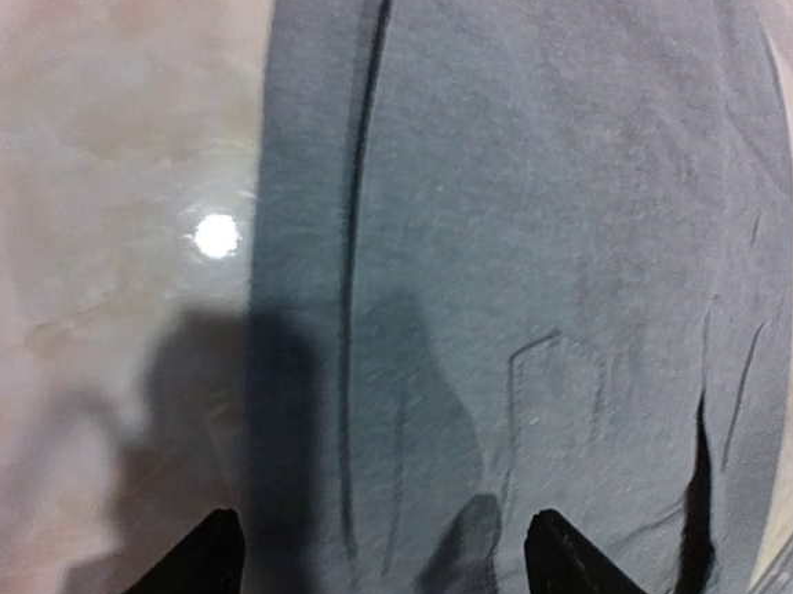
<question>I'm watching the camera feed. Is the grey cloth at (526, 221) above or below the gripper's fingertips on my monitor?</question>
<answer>above</answer>
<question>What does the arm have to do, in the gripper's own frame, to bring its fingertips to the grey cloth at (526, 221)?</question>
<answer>right: 0.038 metres, up: 0.054 metres, forward: 0.056 metres</answer>
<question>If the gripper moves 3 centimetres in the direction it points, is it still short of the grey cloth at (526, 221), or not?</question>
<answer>yes</answer>
